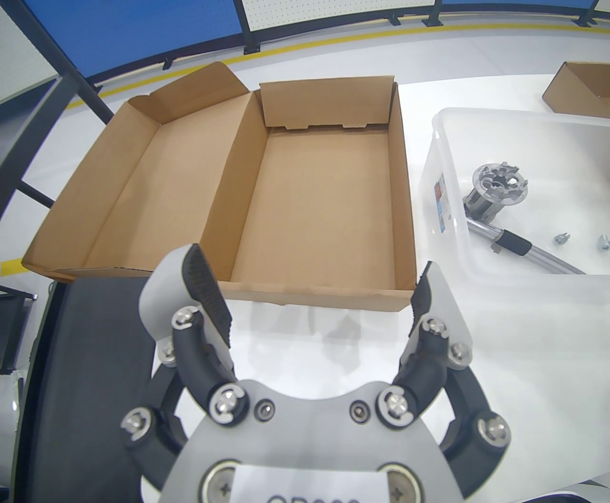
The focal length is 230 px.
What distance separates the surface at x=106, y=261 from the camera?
Depth: 29.0 cm.
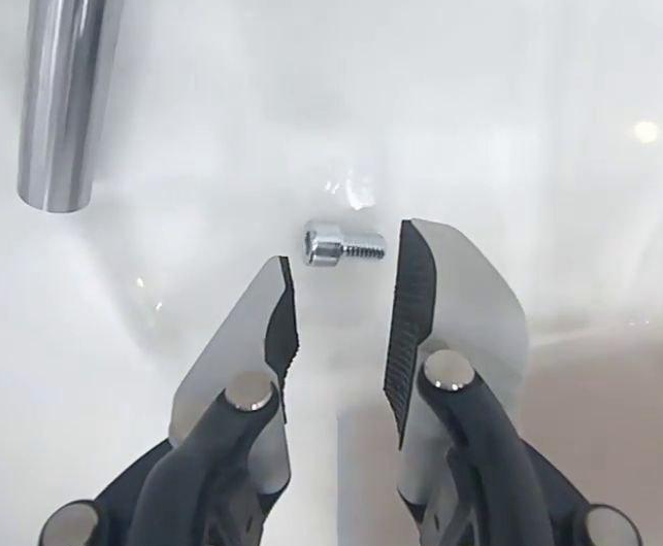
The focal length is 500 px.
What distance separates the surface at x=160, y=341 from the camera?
Depth: 18.1 cm.
